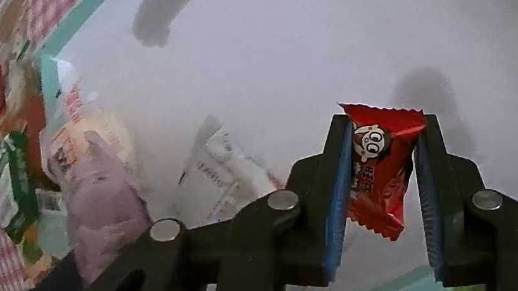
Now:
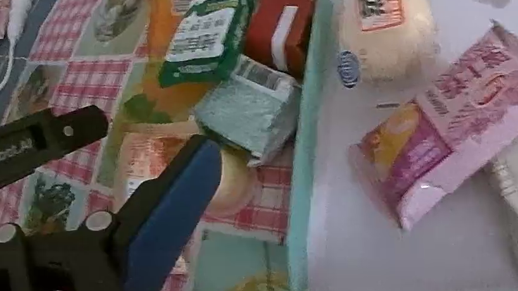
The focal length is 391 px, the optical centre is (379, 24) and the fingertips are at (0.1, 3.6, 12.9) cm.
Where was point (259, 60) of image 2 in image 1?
[44, 186]
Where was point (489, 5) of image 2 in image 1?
[155, 47]
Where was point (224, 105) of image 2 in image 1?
[48, 235]
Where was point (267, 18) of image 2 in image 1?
[35, 148]
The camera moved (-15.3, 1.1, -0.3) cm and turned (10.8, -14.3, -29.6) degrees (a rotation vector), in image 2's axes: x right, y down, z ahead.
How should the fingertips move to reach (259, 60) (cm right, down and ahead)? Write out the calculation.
Same point in image 1: (44, 186)
Lens distortion: too large to triangulate
Depth: about 24.1 cm
Right of the camera: about -7.7 cm
Down from the camera: about 2.3 cm
From the fingertips = (right, down, depth) - fingertips = (-7.7, 2.3, 24.1) - (0.1, 3.6, 12.9) = (-7.8, -1.3, 11.2) cm
Between the fingers? no
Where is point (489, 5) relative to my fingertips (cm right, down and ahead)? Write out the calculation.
Same point in image 1: (155, 47)
Lens distortion: too large to triangulate
Depth: about 24.3 cm
Right of the camera: about 7.0 cm
Down from the camera: about -1.2 cm
From the fingertips = (right, down, depth) - fingertips = (7.0, -1.2, 24.3) - (0.1, 3.6, 12.9) = (6.9, -4.8, 11.4) cm
Between the fingers? no
